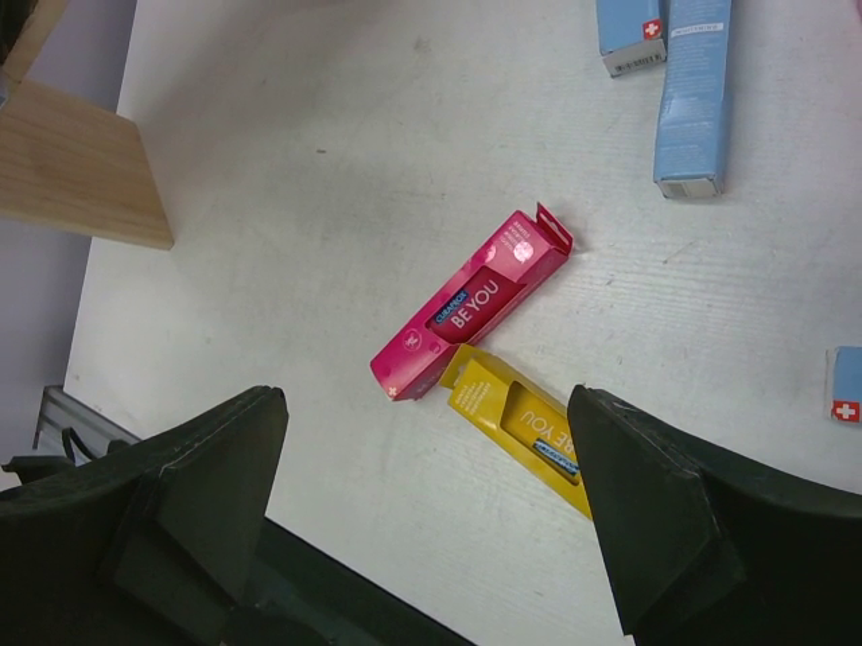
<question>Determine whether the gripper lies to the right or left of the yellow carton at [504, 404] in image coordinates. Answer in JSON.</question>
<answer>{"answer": "left"}</answer>
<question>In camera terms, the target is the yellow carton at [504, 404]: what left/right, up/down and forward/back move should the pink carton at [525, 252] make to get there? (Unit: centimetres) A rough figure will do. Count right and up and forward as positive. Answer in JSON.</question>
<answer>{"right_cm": -1, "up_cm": -10, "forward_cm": 0}</answer>
